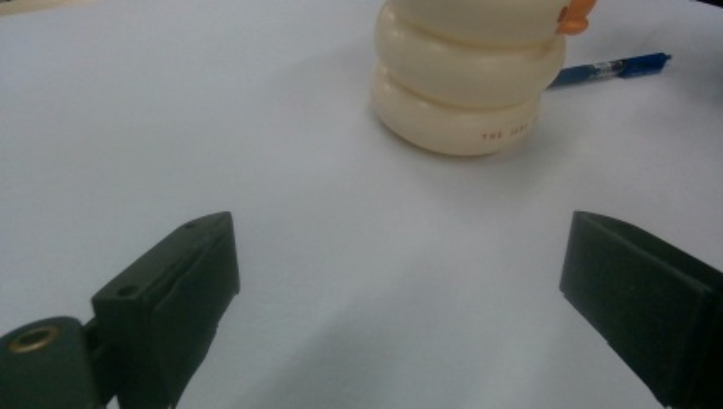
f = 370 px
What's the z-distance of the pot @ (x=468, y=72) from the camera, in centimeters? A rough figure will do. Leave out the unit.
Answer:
17
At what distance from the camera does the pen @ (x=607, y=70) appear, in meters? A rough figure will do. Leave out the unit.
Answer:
0.29
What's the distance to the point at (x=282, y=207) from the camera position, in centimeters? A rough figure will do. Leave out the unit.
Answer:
18
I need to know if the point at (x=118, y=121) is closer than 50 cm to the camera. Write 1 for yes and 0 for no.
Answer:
1
